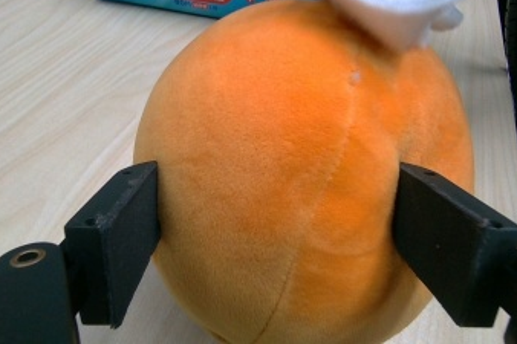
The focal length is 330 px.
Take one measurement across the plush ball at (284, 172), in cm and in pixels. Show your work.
True size ≈ 8.9 cm
Opposite edges: (159, 172), (471, 172)
Size in the image = 471 - 159 = 312 px
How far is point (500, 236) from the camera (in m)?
0.061
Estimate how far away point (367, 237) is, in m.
0.078
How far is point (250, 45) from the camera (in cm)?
8.3
